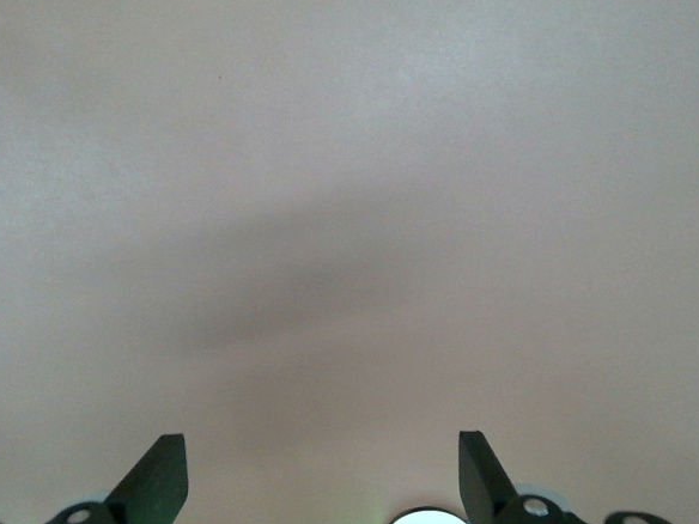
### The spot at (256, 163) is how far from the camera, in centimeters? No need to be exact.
around 58 cm

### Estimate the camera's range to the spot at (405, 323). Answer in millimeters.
around 625 mm

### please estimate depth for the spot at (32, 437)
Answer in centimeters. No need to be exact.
around 70 cm

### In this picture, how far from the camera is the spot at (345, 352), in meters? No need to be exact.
around 0.64 m

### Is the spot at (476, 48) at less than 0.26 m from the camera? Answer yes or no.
no

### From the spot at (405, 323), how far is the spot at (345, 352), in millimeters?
around 93 mm

